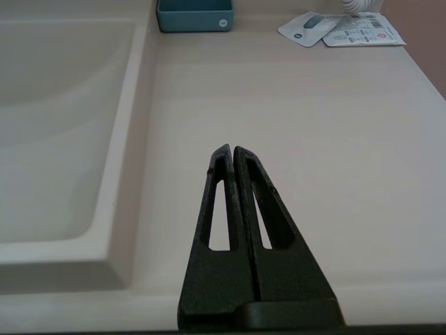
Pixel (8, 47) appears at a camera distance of thirty-eight centimetres.
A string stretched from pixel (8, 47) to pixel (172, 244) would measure thirty-five centimetres.
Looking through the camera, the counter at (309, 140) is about thirty-two centimetres away.
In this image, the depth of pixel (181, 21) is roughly forty-three centimetres.
